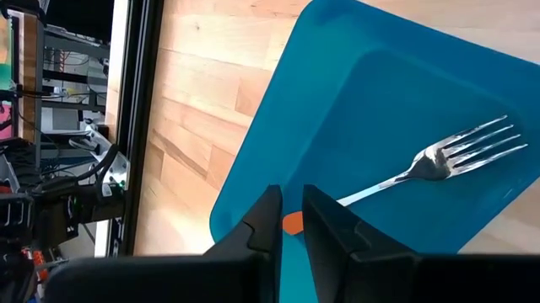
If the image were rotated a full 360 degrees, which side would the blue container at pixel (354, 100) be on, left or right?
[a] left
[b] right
[b]
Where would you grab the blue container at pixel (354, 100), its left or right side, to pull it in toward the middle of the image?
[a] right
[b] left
[b]
